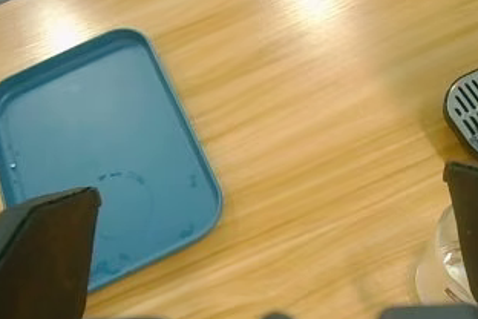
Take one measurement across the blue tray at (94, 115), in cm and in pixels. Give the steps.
Real span ≈ 17.0 cm
Edges: (7, 205), (185, 119)
Apparent span = √((185 − 7)² + (205 − 119)²) = 198 px
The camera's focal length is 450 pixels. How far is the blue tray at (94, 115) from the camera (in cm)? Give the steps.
Distance from the camera = focal length × real span / apparent span = 450 × 17.0 / 198 = 38.6 cm
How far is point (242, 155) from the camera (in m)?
0.386
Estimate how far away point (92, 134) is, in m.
0.411
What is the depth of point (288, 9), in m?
0.436
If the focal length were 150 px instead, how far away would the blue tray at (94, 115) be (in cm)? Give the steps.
Distance from the camera = focal length × real span / apparent span = 150 × 17.0 / 198 = 12.9 cm
